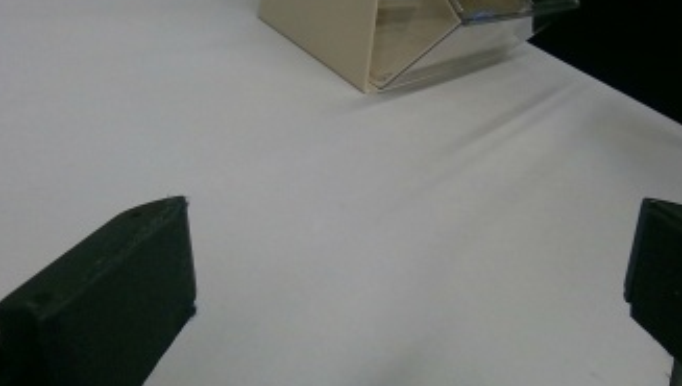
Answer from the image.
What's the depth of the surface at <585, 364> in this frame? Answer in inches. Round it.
I'd estimate 8in.
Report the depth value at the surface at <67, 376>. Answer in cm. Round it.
It's roughly 6cm from the lens.
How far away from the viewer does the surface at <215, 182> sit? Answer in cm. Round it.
Somewhere near 23cm.
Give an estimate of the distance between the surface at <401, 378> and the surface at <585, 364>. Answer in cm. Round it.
~9cm
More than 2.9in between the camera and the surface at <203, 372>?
yes
